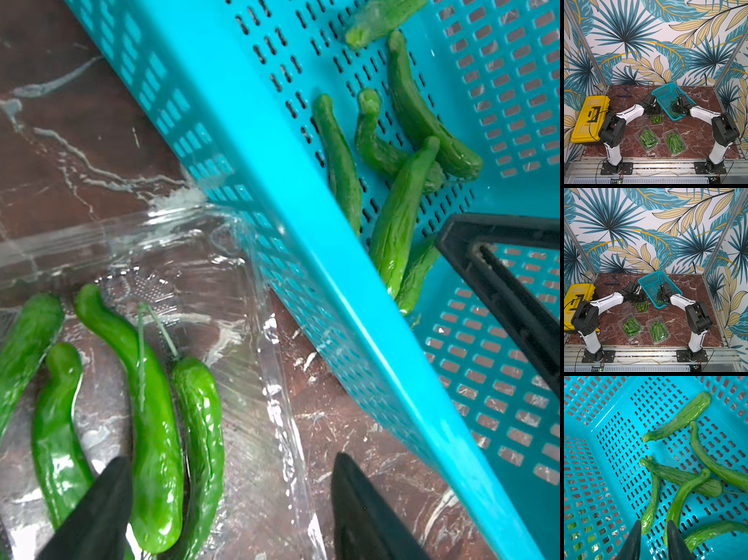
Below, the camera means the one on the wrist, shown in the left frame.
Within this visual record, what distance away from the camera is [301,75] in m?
0.20

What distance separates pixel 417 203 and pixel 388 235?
0.02 metres

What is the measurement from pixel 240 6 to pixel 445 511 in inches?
13.59

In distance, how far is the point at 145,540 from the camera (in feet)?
0.45

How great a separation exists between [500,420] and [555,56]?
0.667 ft

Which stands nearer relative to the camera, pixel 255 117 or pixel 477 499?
pixel 255 117

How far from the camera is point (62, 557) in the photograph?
0.06 metres

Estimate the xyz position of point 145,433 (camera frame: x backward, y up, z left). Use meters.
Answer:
(-0.136, -0.056, 0.053)

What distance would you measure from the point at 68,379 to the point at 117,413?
0.03 meters

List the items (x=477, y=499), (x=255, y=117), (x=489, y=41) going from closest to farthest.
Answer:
(x=255, y=117) → (x=477, y=499) → (x=489, y=41)

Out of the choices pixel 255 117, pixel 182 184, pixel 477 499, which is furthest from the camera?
pixel 182 184

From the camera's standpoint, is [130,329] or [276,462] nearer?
[130,329]

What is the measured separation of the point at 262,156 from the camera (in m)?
0.07

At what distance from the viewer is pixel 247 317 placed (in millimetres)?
189

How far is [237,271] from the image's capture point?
0.18m

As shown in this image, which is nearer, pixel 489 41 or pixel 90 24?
pixel 90 24

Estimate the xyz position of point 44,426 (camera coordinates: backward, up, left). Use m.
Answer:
(-0.123, -0.050, 0.086)

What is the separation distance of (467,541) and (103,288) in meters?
0.34

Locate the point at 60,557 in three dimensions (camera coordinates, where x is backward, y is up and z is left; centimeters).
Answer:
(-6.0, -4.5, 3.9)

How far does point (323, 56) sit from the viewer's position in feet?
0.68

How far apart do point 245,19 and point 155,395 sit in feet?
0.57

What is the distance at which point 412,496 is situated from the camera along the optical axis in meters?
0.27

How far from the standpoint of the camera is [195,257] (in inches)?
6.69
